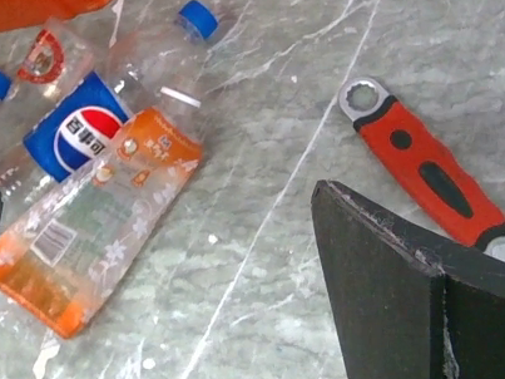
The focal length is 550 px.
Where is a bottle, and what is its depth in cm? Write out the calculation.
Pixel: (65, 251)
Edge pixels: (23, 306), (184, 93)
Apparent size = √((184 − 23)² + (306 − 93)²) = 267 px
True size ≈ 18.6 cm
Distance = focal length × true size ÷ apparent size = 550 × 18.6 ÷ 267 = 38.3 cm
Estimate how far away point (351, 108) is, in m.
0.373
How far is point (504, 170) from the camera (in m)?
0.333
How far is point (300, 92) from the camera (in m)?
0.399
